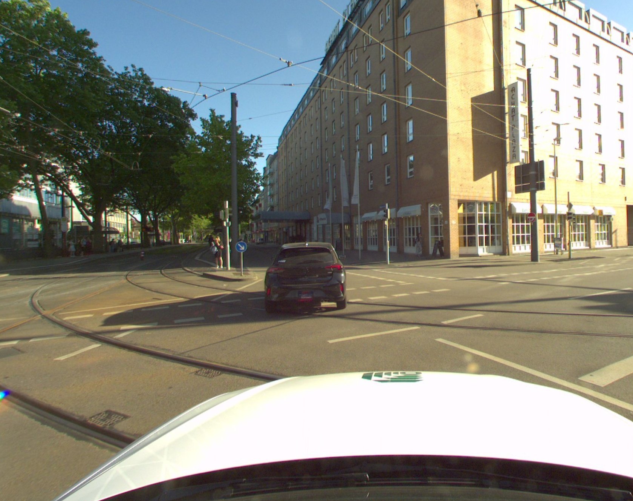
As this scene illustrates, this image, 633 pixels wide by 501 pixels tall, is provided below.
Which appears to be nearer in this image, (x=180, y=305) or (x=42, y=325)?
(x=42, y=325)

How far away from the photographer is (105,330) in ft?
25.3

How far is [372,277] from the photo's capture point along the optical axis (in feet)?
47.6

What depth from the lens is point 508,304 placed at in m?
7.32

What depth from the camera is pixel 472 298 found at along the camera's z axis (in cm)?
824

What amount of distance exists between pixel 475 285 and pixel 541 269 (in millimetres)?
6982

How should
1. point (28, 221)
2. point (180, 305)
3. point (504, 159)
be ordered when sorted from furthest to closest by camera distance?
point (28, 221)
point (504, 159)
point (180, 305)

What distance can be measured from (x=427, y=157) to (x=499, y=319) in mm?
20729

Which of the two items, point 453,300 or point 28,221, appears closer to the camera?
point 453,300

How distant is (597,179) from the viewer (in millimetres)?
28687

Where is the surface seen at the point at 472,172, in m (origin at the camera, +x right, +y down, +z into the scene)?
(10.70, -5.20, 23.16)

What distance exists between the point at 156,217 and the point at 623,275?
260 ft

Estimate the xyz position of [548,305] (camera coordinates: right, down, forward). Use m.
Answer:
(4.87, 1.16, 6.94)

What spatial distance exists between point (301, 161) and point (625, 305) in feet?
203

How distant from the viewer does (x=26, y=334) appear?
803 centimetres

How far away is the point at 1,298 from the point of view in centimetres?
1389

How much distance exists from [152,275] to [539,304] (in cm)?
1775

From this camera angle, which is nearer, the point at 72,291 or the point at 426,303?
the point at 426,303

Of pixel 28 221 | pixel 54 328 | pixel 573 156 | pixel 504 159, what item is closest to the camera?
pixel 54 328

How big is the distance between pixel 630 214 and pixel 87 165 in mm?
54824

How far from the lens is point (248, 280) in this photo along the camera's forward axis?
571 inches

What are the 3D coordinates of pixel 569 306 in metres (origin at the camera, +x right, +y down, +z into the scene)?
(5.20, 1.16, 6.72)

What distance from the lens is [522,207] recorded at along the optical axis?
24405mm
